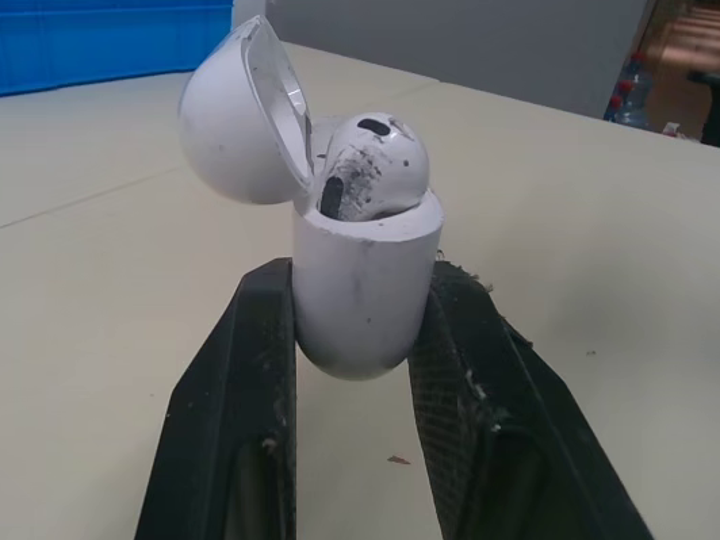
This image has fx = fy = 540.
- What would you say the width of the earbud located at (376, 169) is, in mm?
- About 14 mm
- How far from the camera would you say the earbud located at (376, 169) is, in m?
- About 0.067 m
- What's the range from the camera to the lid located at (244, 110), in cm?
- About 6.5 cm
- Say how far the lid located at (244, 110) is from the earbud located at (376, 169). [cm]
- About 1.8 cm
